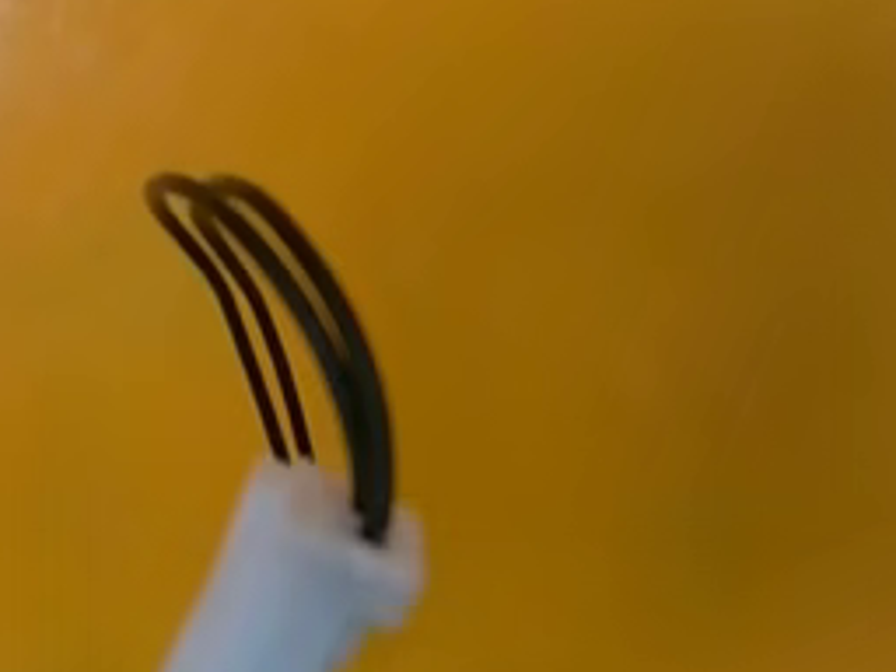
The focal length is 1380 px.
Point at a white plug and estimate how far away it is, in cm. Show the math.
Location: (292, 586)
Endpoints: (209, 579), (353, 651)
Apparent size = sqrt((353 - 209)**2 + (651 - 579)**2) = 161 px
Actual size ~ 1.2 cm
Depth = focal length * actual size / apparent size = 1380 * 1.2 / 161 = 10.3 cm
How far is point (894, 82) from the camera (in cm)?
9.3
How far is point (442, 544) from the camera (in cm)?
10.0
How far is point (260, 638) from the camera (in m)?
0.10
